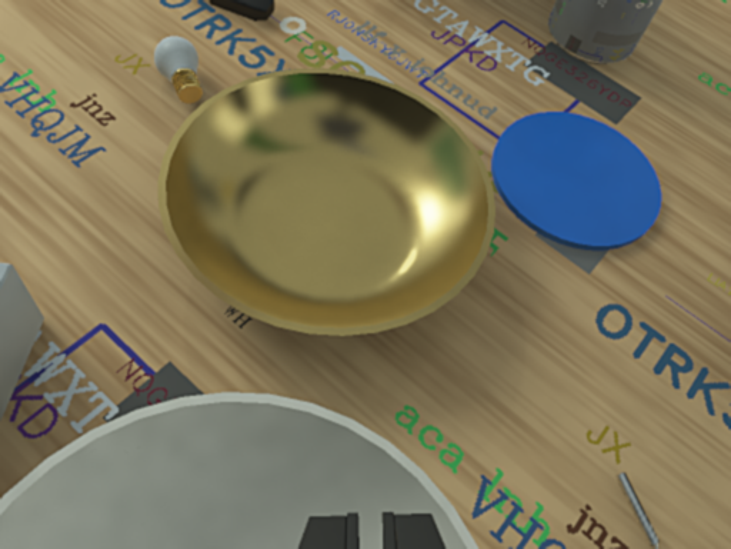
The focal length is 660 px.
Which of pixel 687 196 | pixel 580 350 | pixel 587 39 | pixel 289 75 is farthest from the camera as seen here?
pixel 587 39

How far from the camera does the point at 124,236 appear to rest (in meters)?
0.28

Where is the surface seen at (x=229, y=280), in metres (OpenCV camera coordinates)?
(-0.053, 0.002, 0.255)

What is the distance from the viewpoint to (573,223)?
31.0cm

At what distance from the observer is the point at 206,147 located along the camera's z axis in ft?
0.93

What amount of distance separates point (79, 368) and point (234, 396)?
7.9 centimetres

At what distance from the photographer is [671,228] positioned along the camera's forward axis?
1.056ft

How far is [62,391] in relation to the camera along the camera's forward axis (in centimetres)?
24.1

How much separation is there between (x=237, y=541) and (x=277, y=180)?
154mm

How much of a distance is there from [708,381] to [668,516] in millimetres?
65

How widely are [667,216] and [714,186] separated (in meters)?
0.04

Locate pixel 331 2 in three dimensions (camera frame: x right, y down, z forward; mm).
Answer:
(-19, -157, 379)

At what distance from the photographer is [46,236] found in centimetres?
27.4

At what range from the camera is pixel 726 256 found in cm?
31.7

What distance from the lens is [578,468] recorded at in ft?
0.82

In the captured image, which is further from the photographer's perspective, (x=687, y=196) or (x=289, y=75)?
(x=687, y=196)

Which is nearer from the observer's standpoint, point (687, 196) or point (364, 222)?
point (364, 222)
